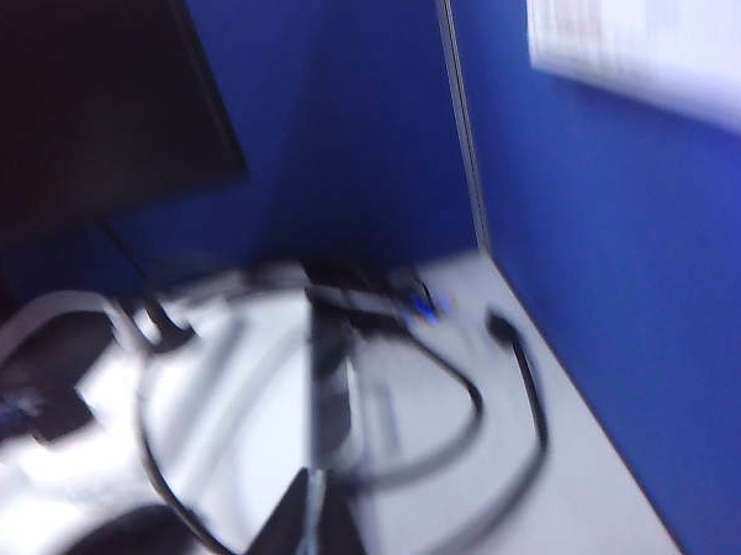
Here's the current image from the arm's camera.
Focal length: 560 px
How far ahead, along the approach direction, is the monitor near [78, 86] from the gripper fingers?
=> Roughly 0.339m
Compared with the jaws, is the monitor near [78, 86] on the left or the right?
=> Left
